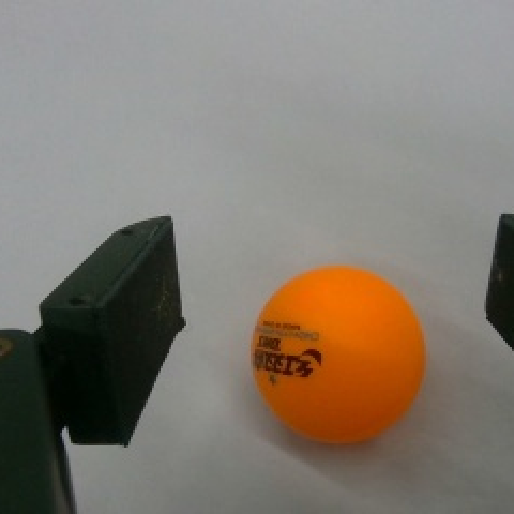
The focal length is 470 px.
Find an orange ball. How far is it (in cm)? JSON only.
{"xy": [337, 343], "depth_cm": 9.1}
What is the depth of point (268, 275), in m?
0.143
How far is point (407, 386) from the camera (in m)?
0.097
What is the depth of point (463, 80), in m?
0.170
